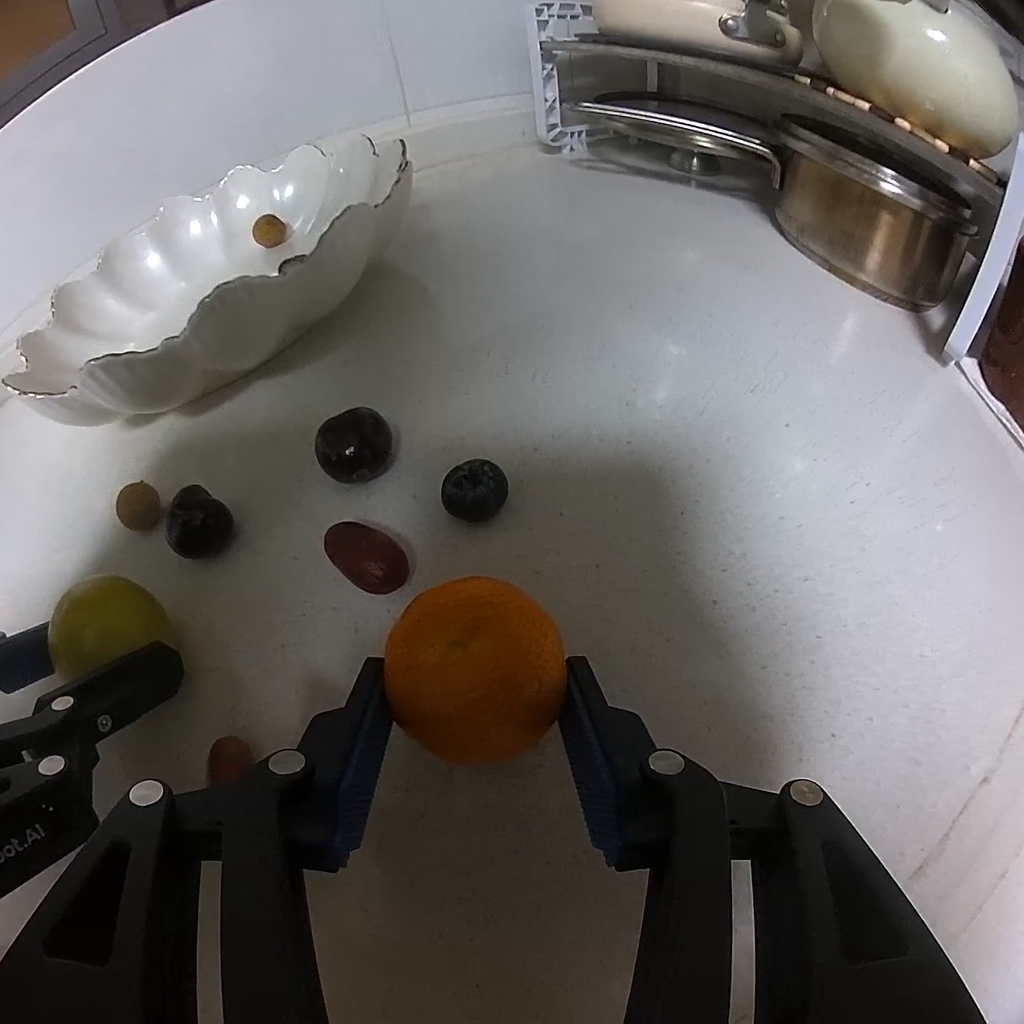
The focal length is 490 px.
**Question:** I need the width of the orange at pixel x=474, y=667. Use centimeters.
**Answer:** Just about 4.1 centimeters.

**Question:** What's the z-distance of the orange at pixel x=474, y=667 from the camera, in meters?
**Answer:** I'd estimate 0.099 meters.

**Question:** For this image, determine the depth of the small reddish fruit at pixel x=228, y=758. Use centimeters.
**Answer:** Depth: 12.2 centimeters.

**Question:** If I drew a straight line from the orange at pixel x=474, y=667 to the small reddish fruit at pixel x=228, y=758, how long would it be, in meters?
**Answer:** About 0.086 meters, straight-line.

